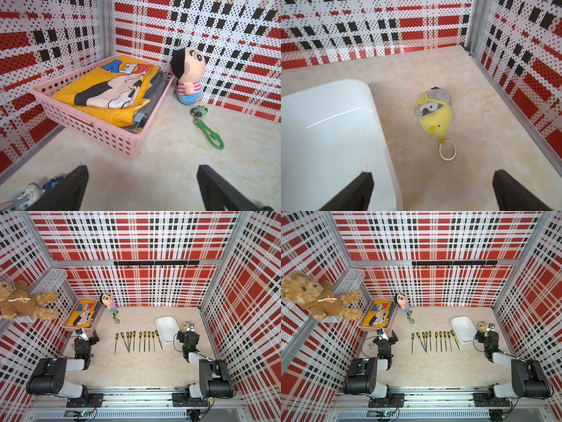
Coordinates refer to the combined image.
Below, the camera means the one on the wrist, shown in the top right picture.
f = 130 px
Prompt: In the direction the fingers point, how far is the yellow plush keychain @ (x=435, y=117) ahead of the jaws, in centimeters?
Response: 11.3 centimetres

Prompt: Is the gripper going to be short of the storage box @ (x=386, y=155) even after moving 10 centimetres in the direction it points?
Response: no

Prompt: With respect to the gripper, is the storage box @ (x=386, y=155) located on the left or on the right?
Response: left

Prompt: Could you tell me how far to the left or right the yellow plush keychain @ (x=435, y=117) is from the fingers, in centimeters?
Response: 0.6 centimetres to the right

